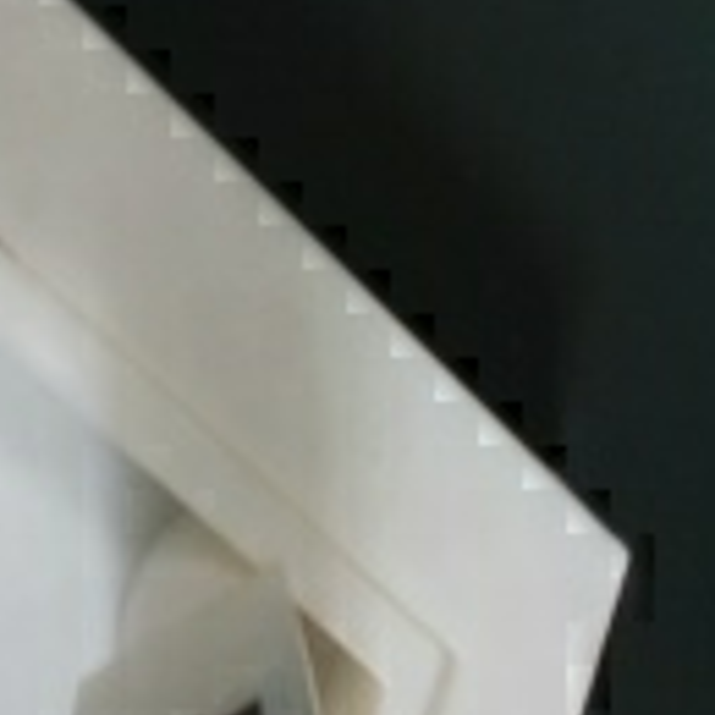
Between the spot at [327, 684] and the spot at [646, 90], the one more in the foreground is the spot at [327, 684].
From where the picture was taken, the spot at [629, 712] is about 7 inches away.
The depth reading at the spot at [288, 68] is 6 inches.
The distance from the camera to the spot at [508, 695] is 5 inches.
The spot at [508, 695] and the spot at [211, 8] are 3 inches apart.
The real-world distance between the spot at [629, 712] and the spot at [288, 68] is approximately 4 inches.
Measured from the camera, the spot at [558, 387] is 6 inches away.
